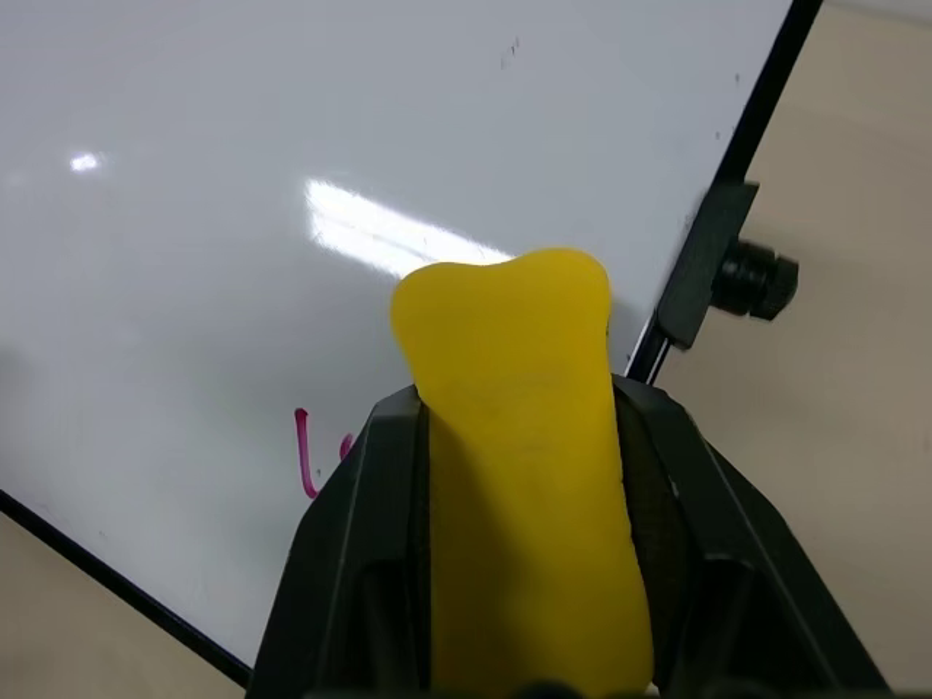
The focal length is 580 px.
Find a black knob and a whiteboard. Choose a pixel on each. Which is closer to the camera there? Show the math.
Black knob: pixel (755, 283), depth ≈ 10.6 cm
Whiteboard: pixel (227, 171), depth ≈ 13.4 cm
Depths: 10.6 < 13.4
Answer: black knob
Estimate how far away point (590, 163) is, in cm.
11.7
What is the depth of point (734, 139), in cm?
11.1
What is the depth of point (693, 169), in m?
0.112
